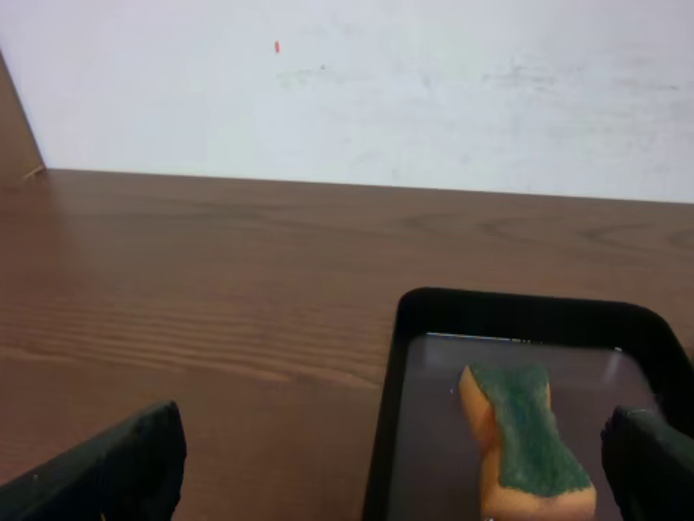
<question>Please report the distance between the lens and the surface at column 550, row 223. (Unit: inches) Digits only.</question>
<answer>20.1</answer>
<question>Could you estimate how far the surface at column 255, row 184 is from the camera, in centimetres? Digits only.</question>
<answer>63.5</answer>
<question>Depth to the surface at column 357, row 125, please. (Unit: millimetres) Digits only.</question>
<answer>577</answer>
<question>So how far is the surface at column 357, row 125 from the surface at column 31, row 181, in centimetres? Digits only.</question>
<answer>45.2</answer>
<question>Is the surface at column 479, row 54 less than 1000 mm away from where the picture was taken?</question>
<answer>yes</answer>
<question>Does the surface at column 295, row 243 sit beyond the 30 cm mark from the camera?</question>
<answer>yes</answer>
